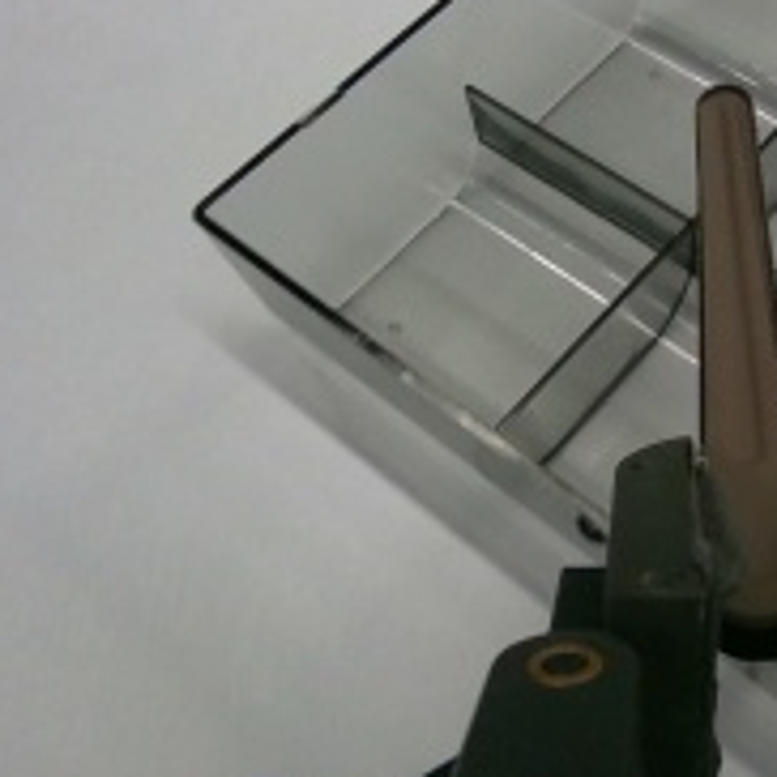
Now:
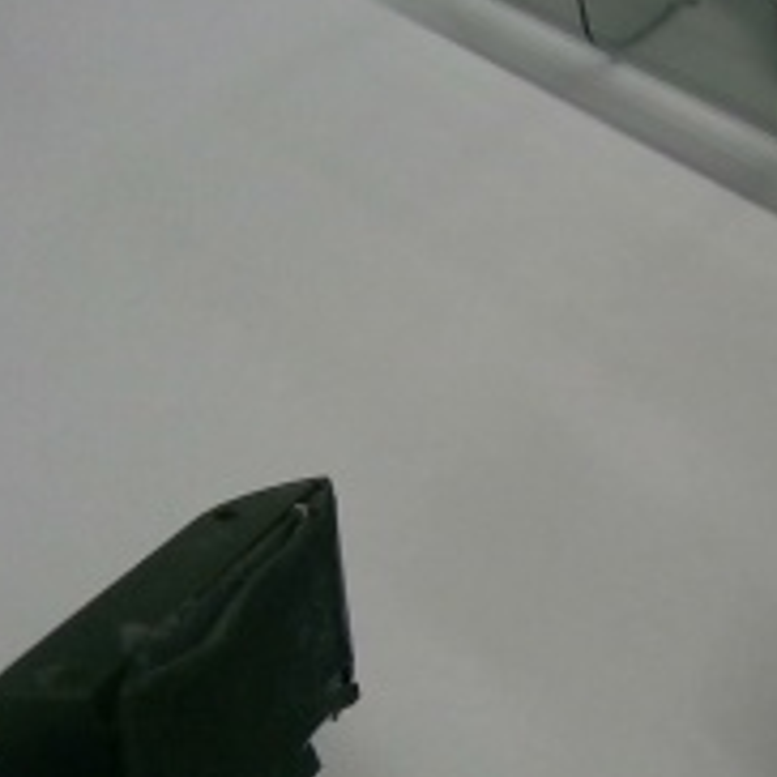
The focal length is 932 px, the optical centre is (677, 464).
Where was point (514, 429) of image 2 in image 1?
out of view
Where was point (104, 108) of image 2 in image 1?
out of view
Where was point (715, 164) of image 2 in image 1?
hidden
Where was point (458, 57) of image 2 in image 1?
[331, 460]
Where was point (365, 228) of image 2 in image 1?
[214, 761]
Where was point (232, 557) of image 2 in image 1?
on the gripper
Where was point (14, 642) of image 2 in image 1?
out of view
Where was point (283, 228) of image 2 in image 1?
[109, 756]
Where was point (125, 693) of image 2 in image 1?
on the gripper
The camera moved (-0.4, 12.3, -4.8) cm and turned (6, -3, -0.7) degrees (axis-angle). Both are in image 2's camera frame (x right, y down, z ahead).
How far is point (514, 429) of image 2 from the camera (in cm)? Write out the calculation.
In image 1: out of view, so can't triangulate
Depth by eye ≈ 18.1 cm
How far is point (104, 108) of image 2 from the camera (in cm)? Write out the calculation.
In image 1: out of view, so can't triangulate
Depth by eye ≈ 24.1 cm
